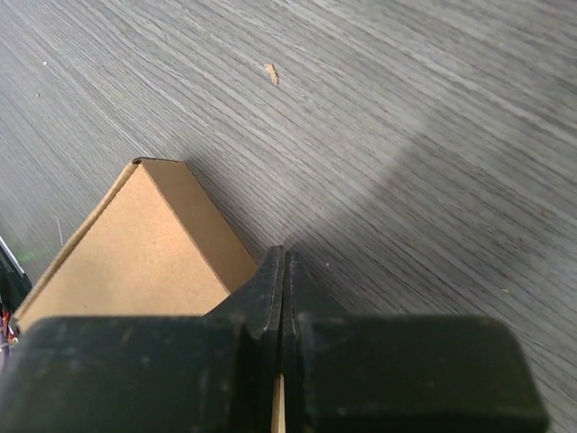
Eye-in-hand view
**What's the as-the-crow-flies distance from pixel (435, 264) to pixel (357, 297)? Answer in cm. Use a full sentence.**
As the crow flies, pixel (435, 264) to pixel (357, 297) is 3 cm.

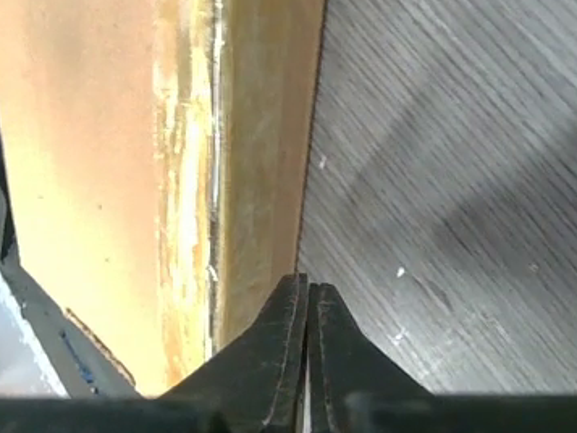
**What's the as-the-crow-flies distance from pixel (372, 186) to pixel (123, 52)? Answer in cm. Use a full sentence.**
As the crow flies, pixel (372, 186) to pixel (123, 52) is 7 cm.

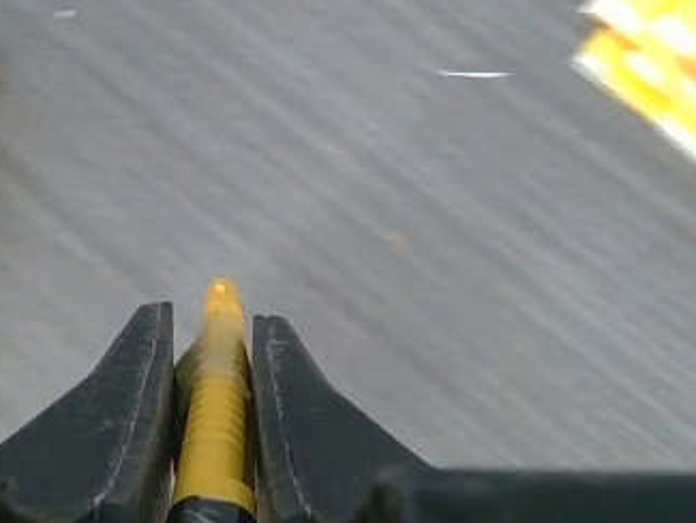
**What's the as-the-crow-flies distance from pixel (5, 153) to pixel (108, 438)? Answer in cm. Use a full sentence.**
As the crow flies, pixel (5, 153) to pixel (108, 438) is 24 cm.

